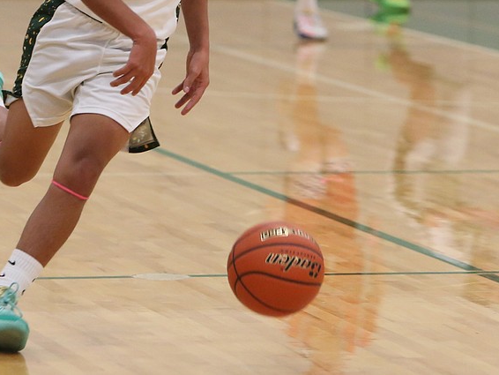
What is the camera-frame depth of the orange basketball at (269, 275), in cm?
834.4
